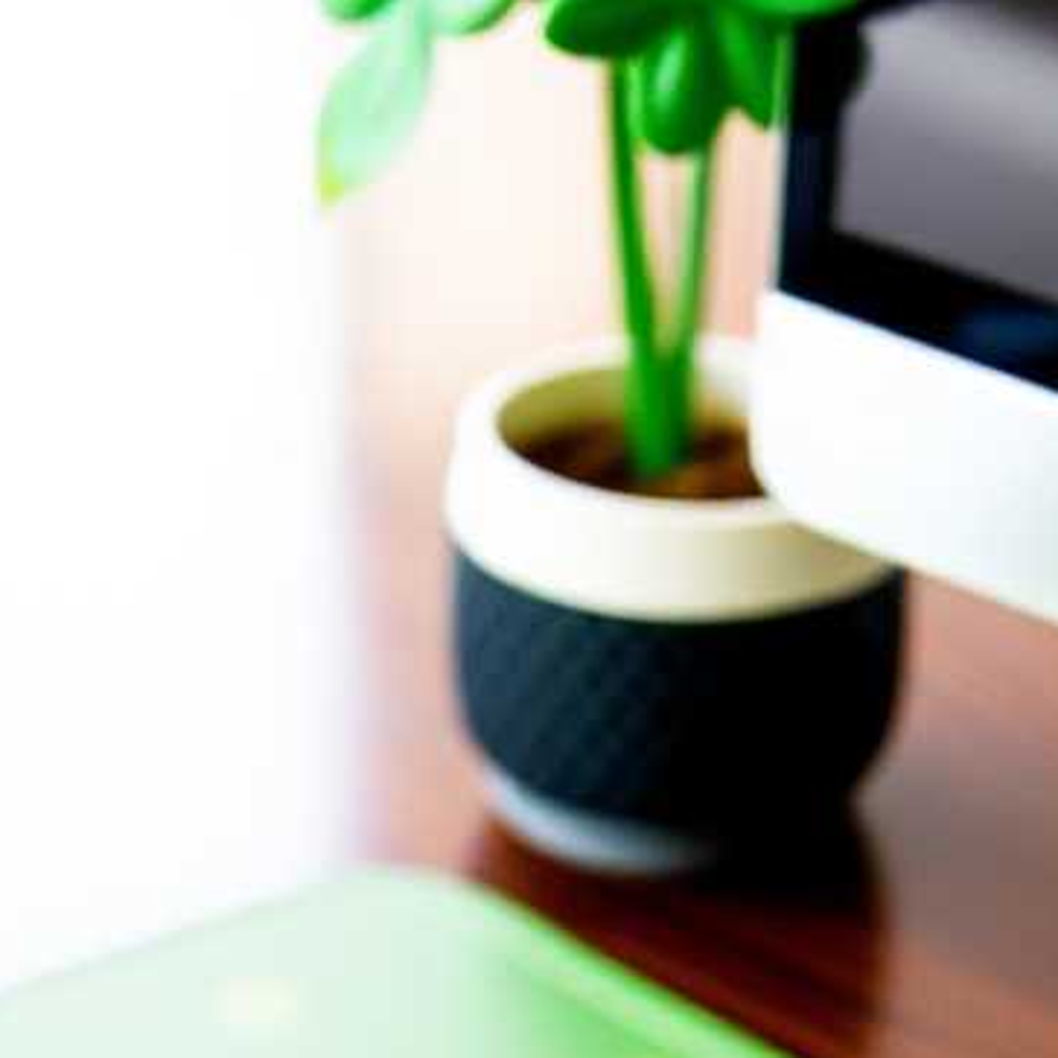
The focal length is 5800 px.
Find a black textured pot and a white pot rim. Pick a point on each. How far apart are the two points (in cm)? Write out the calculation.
Black textured pot: pixel (654, 639), depth: about 78.6 cm
White pot rim: pixel (628, 526), depth: about 78.0 cm
Gap across the image: about 1.5 cm
Depth gap = 78.6 - 78.0 = 0.6 cm
Distance = sqrt(gap across the image^2 + depth gap^2) = sqrt(1.5^2 + 0.6^2) = 1.6 cm
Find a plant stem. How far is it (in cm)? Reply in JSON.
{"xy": [639, 319], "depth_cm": 78.9}
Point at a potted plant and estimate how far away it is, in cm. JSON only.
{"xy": [692, 27], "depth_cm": 73.8}
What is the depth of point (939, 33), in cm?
74.0
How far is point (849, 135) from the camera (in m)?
0.752
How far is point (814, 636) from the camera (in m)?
0.789
